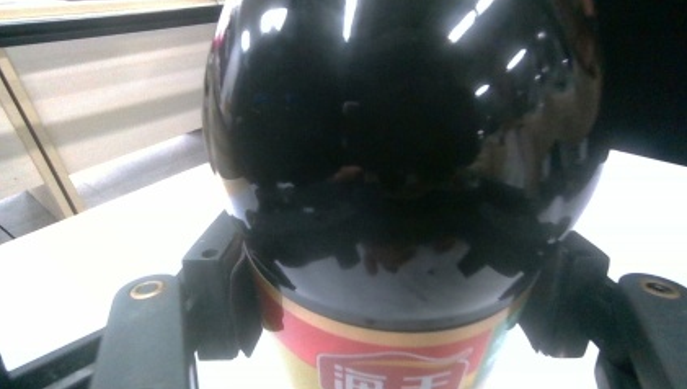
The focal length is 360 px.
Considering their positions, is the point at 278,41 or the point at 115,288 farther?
the point at 115,288

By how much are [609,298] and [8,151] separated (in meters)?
1.436

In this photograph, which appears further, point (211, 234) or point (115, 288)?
point (115, 288)

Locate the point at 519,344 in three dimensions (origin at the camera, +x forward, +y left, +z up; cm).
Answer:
(19.6, -9.8, -8.3)

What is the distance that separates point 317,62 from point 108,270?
0.263m

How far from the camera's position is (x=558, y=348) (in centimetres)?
7.8

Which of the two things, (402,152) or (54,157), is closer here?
(402,152)

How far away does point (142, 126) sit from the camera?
4.385ft

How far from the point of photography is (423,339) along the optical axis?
6.5 centimetres

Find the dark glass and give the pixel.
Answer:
(402,138)

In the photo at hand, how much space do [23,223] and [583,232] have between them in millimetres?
1705

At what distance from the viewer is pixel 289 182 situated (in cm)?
5.1

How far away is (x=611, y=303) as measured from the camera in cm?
6.8

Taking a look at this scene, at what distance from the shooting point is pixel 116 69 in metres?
1.193

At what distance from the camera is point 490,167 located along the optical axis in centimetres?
4.6

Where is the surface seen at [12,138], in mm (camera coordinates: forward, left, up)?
(1041, 978, 166)

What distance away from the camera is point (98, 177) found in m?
1.599

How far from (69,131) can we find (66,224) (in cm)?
108.5
